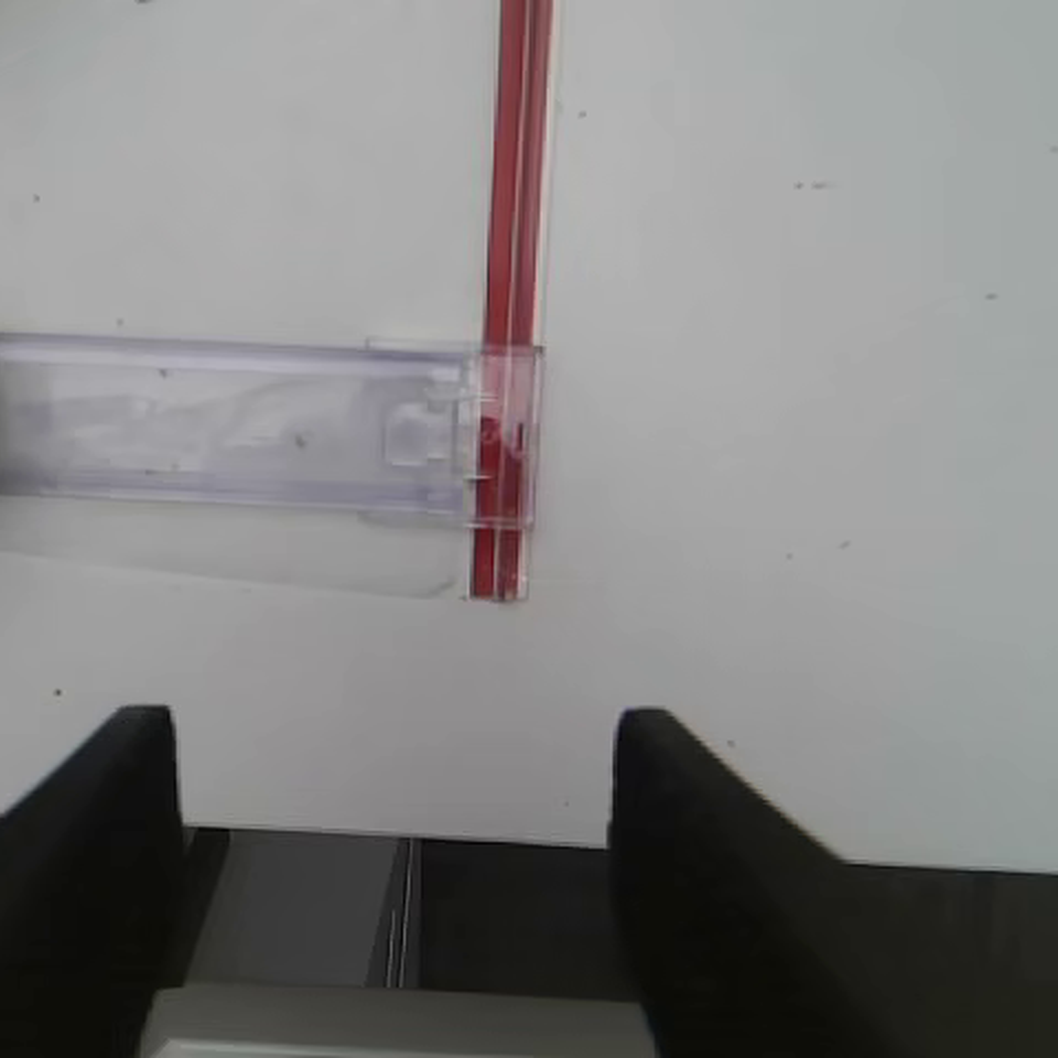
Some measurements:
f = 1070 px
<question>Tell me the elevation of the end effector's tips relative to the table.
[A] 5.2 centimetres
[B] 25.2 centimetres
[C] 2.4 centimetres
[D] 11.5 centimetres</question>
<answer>D</answer>
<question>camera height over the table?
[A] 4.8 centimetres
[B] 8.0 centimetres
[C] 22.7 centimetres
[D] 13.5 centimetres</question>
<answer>C</answer>
